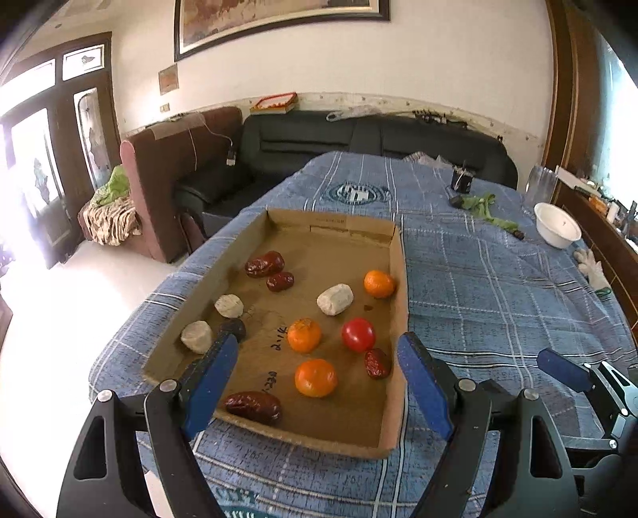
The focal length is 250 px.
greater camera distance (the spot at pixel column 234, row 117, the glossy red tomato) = the spot at pixel column 234, row 117
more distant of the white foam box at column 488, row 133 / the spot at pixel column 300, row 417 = can't see any white foam box
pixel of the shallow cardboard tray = column 399, row 271
